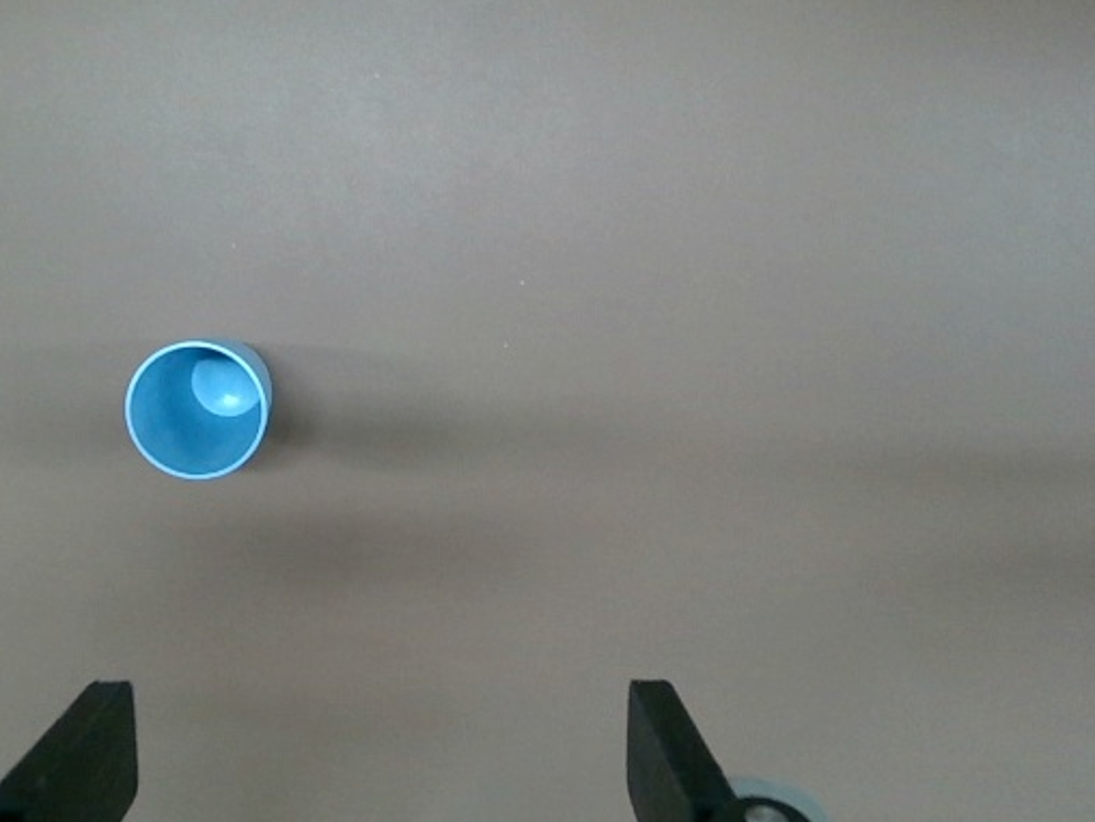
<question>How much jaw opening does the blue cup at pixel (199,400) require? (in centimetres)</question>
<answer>9.2</answer>
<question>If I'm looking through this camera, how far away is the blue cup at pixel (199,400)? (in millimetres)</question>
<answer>556</answer>
